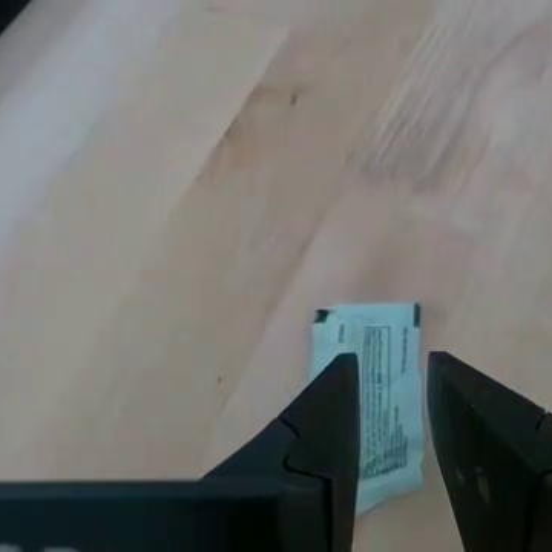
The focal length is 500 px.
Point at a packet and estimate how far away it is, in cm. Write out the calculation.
Position in the image: (370, 351)
Opposite edges: (365, 303), (370, 507)
Apparent span = √((370 - 365)² + (507 - 303)²) = 204 px
Actual span ≈ 5.2 cm
Distance = focal length × actual span / apparent span = 500 × 5.2 / 204 = 12.7 cm
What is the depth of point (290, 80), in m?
0.17
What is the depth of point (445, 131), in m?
0.16
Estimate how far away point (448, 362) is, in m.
0.10
